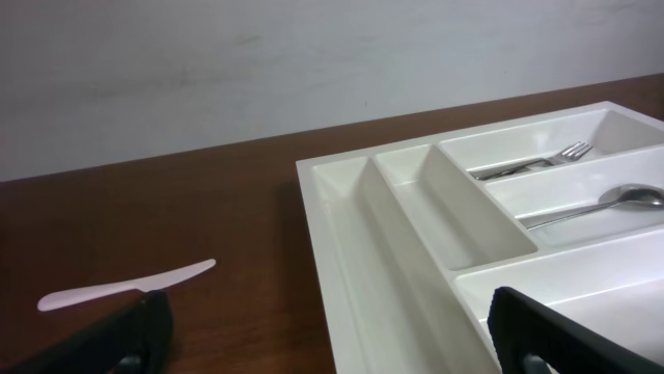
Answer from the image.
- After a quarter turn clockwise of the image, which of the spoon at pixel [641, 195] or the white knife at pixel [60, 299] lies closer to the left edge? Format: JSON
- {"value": "the white knife"}
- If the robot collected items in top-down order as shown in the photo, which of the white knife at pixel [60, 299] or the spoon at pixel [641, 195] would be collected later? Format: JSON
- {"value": "the white knife"}
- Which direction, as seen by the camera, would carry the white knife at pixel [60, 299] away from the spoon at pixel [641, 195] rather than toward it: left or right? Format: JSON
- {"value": "left"}
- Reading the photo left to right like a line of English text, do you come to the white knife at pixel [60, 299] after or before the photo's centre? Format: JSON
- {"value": "before"}
